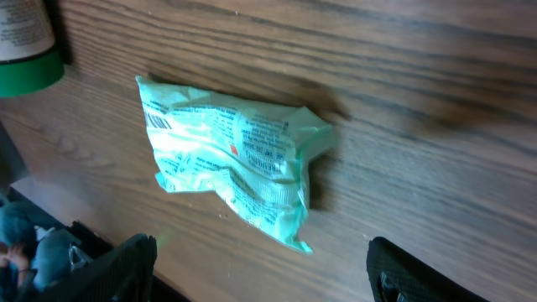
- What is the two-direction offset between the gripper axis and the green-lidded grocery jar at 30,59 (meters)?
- left: 0.156 m, up: 0.051 m
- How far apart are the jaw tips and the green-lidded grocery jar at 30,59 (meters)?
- roughly 0.199 m
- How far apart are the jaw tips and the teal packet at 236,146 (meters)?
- roughly 0.055 m
